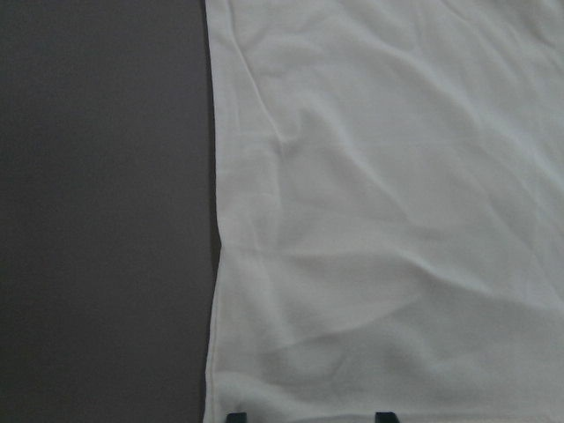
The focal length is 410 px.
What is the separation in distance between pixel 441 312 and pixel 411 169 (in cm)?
6.4

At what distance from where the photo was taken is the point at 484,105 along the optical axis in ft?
0.63

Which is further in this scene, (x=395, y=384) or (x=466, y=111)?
(x=466, y=111)

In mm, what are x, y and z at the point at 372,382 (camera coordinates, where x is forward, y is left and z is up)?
(168, -37, -69)

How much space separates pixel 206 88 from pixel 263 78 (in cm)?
2.5

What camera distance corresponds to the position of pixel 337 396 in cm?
16.5

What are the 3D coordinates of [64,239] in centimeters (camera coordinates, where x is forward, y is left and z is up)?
(16.3, 8.7, -1.0)

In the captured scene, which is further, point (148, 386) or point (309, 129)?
point (309, 129)

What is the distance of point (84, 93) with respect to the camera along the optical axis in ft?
0.57

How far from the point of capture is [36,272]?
16.0 cm

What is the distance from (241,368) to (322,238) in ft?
0.20

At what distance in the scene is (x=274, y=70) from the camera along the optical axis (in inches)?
7.22

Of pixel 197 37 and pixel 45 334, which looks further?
pixel 197 37

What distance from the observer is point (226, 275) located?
0.17 meters

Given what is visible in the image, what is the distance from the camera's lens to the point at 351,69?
0.19 metres

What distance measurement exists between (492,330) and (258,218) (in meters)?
0.11

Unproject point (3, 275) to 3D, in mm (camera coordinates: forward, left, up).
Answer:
(159, 109, -24)

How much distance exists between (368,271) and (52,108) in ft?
0.49

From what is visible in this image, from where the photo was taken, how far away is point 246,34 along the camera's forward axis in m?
0.18

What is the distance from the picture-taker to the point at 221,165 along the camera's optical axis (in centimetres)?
17.4
